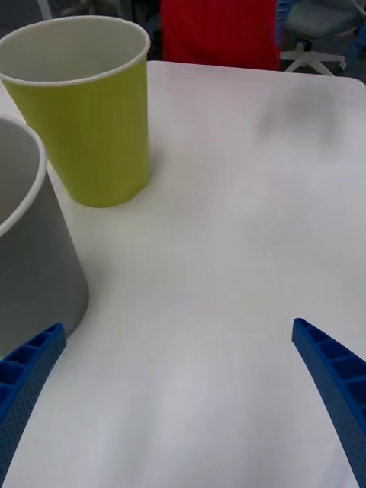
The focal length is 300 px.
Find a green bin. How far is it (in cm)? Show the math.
Location: (91, 115)
Edges: (20, 112), (146, 112)
Size in pixels = 146 − 20 = 126 px
True size ≈ 16.8 cm
Depth = focal length × true size ÷ size in pixels = 300 × 16.8 ÷ 126 = 40.0 cm
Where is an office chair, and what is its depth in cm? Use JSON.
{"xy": [321, 34], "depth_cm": 171.9}
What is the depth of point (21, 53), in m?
0.430
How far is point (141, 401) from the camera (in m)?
0.345
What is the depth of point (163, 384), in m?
0.355
